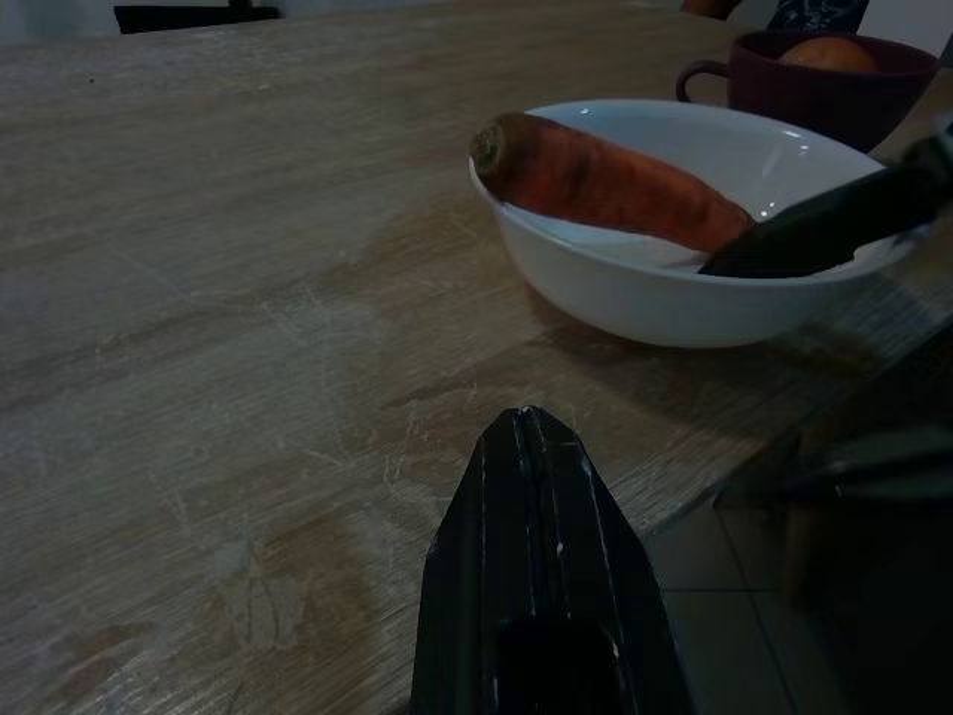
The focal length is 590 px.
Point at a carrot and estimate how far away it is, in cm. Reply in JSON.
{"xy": [544, 167], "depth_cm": 18.5}
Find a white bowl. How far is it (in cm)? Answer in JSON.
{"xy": [633, 286], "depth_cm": 17.1}
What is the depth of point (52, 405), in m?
0.19
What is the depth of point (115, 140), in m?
0.36
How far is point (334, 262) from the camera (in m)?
0.26
